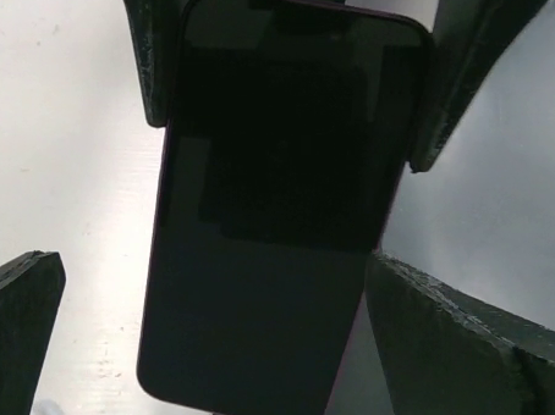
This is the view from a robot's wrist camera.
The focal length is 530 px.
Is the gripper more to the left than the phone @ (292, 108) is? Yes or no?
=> yes
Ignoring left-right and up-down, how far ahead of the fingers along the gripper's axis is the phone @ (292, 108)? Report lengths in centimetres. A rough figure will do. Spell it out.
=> four centimetres
